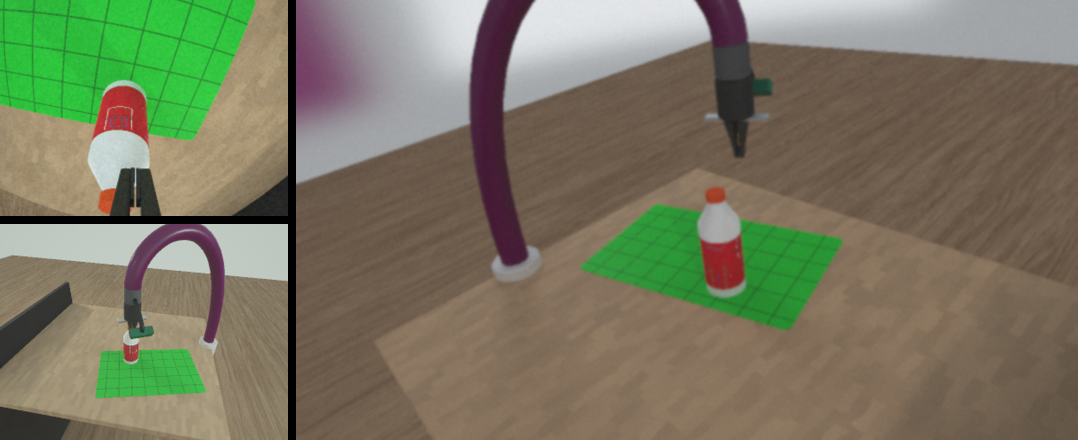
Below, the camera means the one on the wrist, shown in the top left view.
Question: Out of the spot at 275,159 and the bottle at 118,138, which is closer in?
Answer: It looks like the bottle at 118,138 is nearer.

Question: I'm wondering how far the bottle at 118,138 is from the spot at 235,91.
Answer: Straight line: 21.0 centimetres.

Question: I'm trying to figure out how much farther back the spot at 235,91 is than the spot at 98,22. Any idea?
Answer: The spot at 235,91 is farther by 6.7 centimetres.

Question: What depth does the camera see the spot at 142,50 at?
Answer: 26.9 centimetres, roughly.

